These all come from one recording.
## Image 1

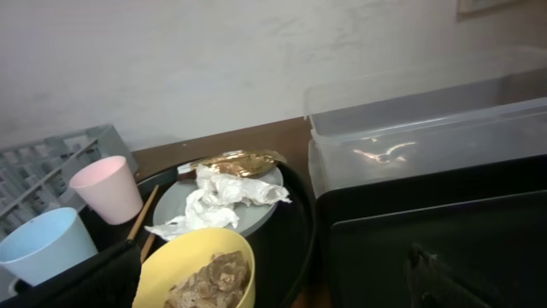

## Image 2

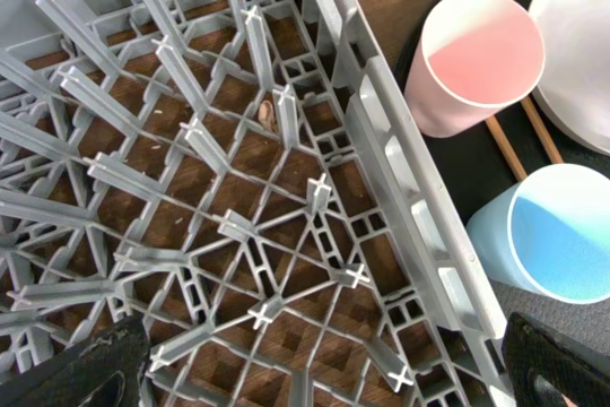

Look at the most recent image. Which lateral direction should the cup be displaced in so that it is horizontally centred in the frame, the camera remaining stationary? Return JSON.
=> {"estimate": "left"}
